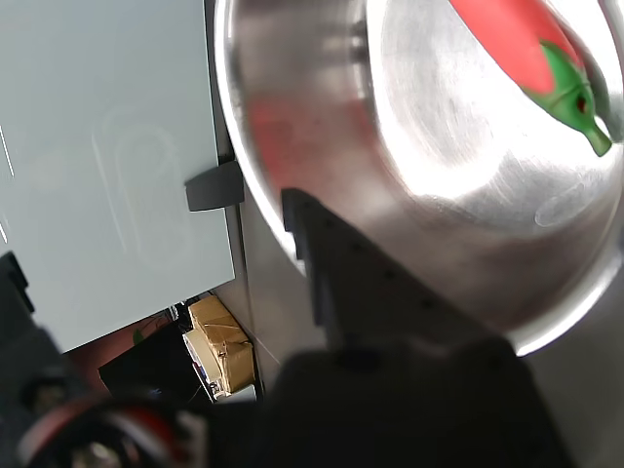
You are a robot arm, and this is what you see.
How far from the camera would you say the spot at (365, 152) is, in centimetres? 25.7 centimetres
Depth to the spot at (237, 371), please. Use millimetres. 700 millimetres
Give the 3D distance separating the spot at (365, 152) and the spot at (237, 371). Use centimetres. 55.0 centimetres
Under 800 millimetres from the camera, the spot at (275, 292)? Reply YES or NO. YES
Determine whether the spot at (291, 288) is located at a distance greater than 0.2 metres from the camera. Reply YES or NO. YES
